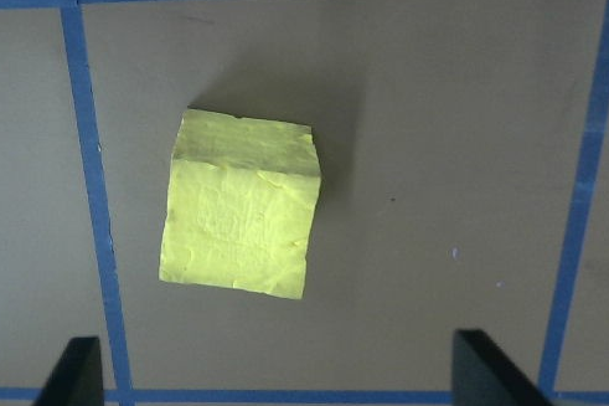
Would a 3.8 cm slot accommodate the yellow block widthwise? No.
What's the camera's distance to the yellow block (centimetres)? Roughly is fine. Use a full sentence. The picture puts the yellow block at a depth of 23 cm.
